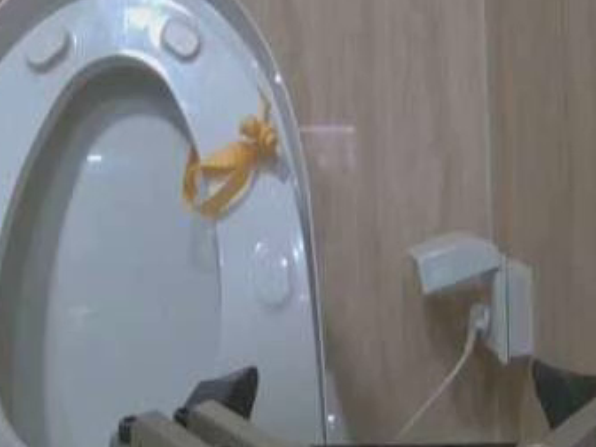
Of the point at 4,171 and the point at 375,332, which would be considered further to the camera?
the point at 375,332

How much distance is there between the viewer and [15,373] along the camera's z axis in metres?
0.555

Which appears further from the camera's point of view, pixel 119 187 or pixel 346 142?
pixel 346 142

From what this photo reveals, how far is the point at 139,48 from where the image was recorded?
599 millimetres

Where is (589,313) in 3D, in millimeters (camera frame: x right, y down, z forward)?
(297, 69, 546)

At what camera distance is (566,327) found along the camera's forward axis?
1.973 ft

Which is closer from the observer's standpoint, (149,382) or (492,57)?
(149,382)

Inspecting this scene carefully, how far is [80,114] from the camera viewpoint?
1.976 feet

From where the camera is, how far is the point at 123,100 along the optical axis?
610 millimetres

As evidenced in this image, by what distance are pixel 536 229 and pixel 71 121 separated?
0.531 meters

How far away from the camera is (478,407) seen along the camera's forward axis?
0.813 metres

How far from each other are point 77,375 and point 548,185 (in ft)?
1.724

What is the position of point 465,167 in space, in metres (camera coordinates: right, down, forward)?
(0.258, -0.064, 0.845)

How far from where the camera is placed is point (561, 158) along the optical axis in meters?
0.606

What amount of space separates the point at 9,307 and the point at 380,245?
0.480 metres

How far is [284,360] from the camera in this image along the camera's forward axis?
48.6 centimetres

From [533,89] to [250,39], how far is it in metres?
0.350

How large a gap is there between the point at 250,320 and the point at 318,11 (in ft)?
1.532

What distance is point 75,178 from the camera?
0.603 metres

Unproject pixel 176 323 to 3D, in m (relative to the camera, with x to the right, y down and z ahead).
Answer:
(-0.116, 0.074, 0.586)

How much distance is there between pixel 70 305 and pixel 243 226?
189 millimetres
